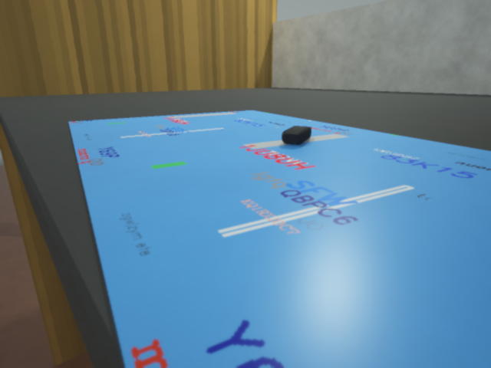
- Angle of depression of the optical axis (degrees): 18 degrees
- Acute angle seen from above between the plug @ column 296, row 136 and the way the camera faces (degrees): 24 degrees
